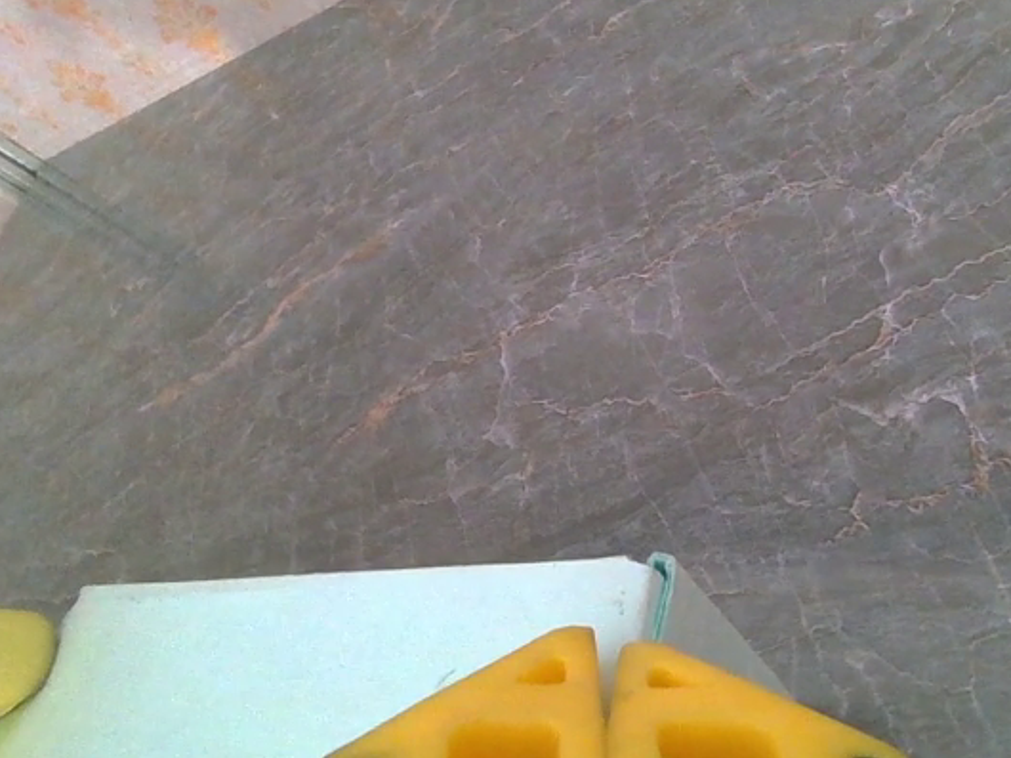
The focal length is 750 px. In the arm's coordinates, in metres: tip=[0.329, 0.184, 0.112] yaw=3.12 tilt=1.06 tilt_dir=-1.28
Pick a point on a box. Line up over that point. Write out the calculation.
Box: pixel (334, 653)
Where the gripper would land: (829, 745)
Error right in the image: about -0.055 m
Error up in the image: about 0.009 m
Image right, in the arm's axes = (cos(yaw), sin(yaw)) = (cos(3.12), sin(3.12)) = (-1.000, 0.022)
Image up, in the arm's axes = (-sin(yaw), cos(yaw)) = (-0.022, -1.000)
Move = error right * image right + error up * image up = -0.055 * (-1.000, 0.022) + 0.009 * (-0.022, -1.000) = (0.055, -0.010) m
Goal = tip + move = (0.329, 0.184) + (0.055, -0.010) = (0.384, 0.174) m
Distance to move = sqrt(0.055^2 + (-0.010)^2) = 0.056 m
Lined up to begin with (within 0.02 m)? 0.056 >= 0.02, so no
